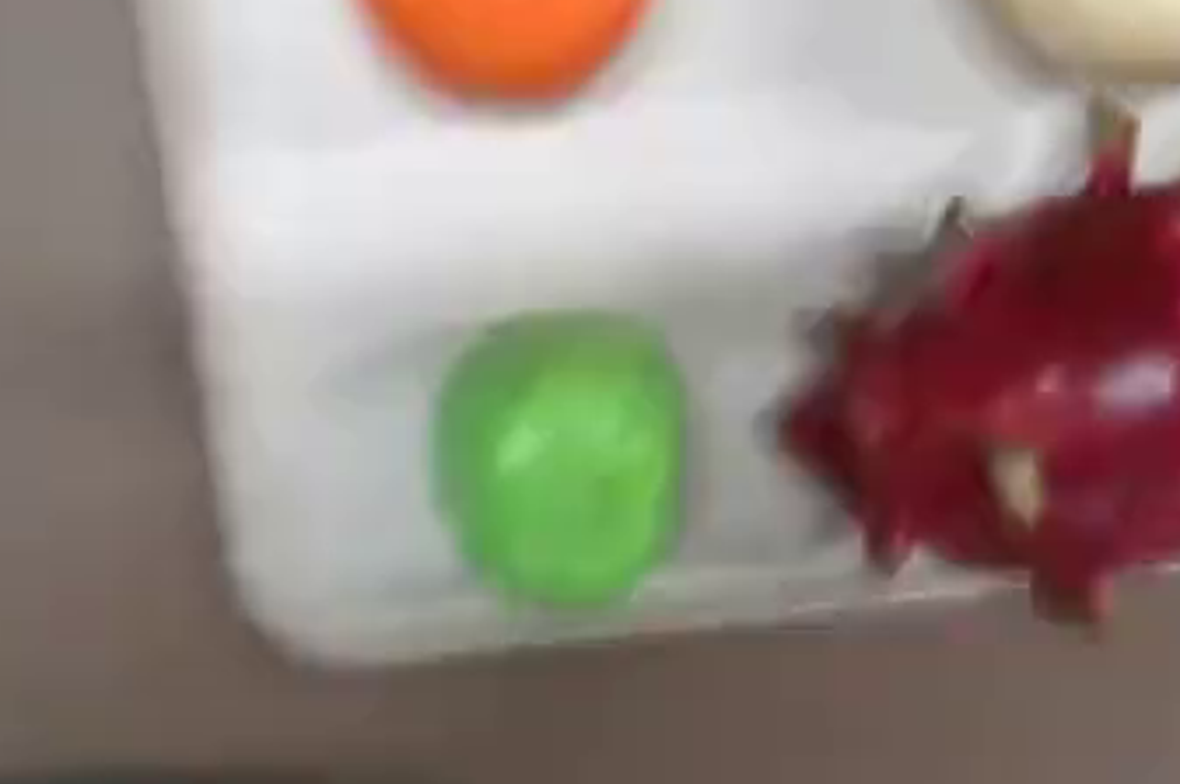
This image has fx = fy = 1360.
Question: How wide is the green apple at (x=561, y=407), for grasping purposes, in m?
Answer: Roughly 0.060 m.

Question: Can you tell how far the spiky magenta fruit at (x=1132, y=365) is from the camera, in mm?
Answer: It's about 300 mm away.

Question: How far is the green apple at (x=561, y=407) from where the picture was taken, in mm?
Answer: The camera is 315 mm from the green apple at (x=561, y=407).

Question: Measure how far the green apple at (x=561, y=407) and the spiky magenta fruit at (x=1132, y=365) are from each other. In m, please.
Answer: Around 0.128 m.

